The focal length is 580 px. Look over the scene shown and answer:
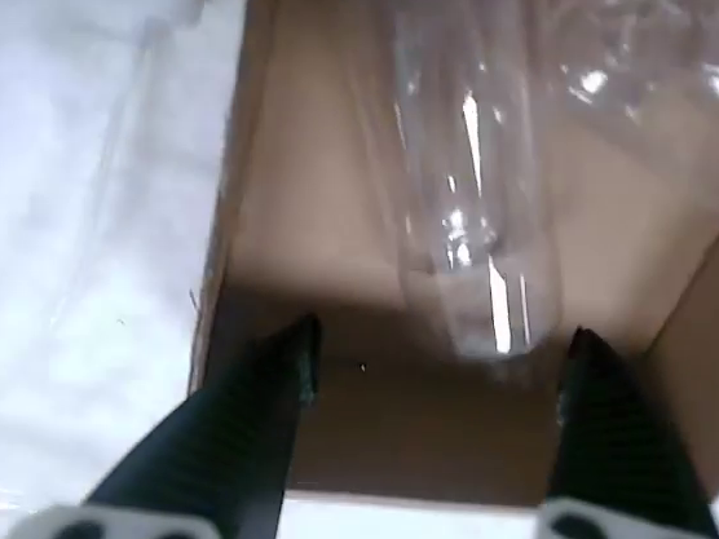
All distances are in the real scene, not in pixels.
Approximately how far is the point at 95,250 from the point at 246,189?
0.157ft

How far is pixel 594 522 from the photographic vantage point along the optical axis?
75 millimetres

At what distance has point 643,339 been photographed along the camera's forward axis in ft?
0.68

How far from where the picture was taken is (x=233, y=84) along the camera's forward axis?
0.506ft

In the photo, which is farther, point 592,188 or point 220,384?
point 592,188

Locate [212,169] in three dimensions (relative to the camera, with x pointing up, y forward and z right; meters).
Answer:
(0.028, 0.163, -0.041)

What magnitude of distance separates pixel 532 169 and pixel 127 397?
0.15m

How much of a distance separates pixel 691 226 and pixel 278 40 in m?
0.14

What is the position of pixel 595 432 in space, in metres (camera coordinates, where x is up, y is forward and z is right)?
(-0.027, 0.097, 0.040)

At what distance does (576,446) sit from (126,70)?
134 millimetres

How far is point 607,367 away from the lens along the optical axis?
0.12m

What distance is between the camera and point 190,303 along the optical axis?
0.18m

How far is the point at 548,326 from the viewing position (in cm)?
19.8

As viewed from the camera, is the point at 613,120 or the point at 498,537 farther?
the point at 498,537

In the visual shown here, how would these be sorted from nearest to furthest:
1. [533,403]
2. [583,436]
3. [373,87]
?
[583,436] → [373,87] → [533,403]

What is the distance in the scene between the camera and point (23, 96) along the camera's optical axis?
150 millimetres

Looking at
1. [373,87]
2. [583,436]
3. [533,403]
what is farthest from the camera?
[533,403]

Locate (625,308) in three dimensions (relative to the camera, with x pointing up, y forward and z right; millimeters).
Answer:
(-13, 201, 92)

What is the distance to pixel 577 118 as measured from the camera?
16.6 cm

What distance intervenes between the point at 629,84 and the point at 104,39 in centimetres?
13.9

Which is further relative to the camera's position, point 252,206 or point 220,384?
point 252,206

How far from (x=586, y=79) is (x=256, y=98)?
90 mm

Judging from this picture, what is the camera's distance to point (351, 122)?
0.524 ft
